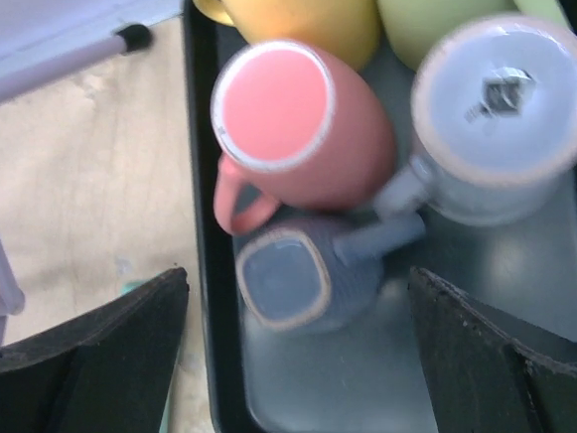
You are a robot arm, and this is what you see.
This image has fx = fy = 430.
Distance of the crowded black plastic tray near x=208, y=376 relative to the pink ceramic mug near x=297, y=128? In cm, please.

18.2cm.

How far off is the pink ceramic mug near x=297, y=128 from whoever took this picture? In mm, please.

181mm.

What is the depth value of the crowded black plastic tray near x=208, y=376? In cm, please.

28.1cm.

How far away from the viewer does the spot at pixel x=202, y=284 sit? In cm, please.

28.3cm.

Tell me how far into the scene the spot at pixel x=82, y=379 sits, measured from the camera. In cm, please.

7.8cm.

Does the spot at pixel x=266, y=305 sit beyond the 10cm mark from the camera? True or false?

True.

